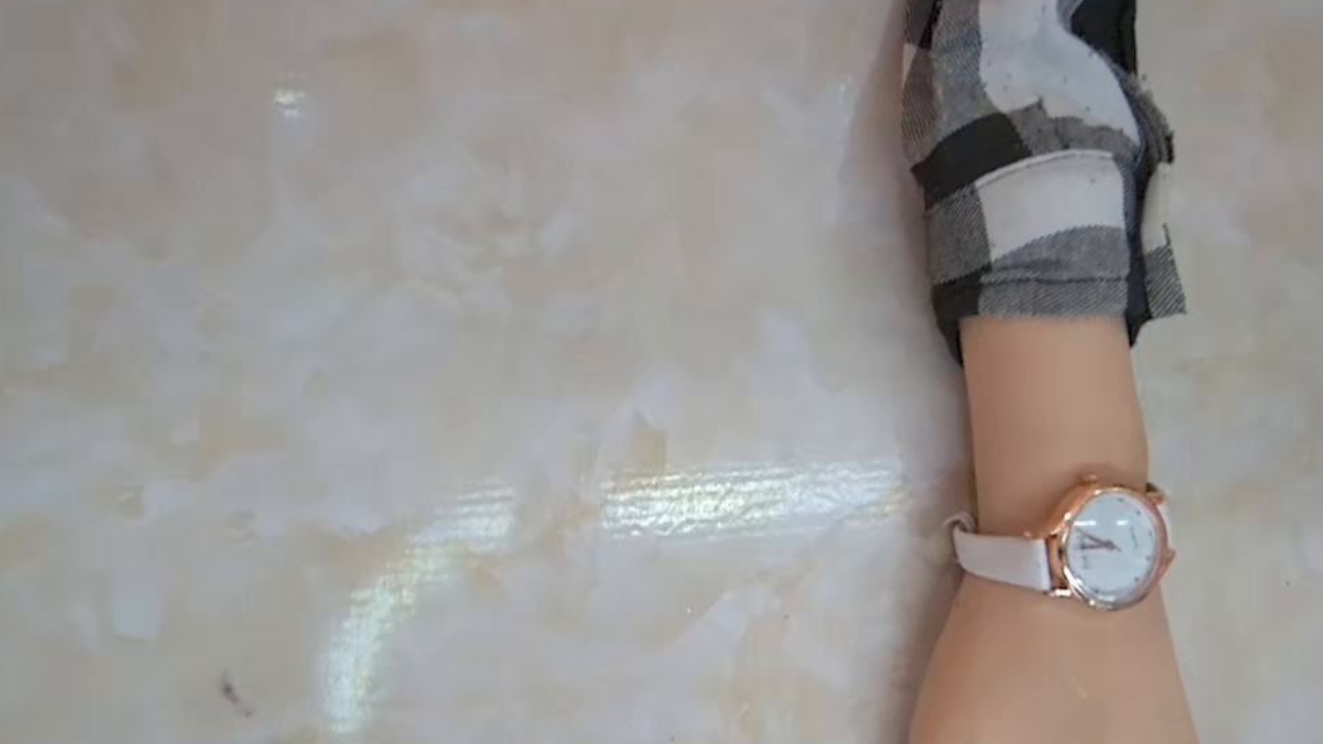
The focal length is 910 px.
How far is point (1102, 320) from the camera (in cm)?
23.5
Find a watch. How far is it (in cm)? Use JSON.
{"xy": [1100, 554], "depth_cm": 22.3}
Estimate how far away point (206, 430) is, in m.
0.239
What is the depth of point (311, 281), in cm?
24.6
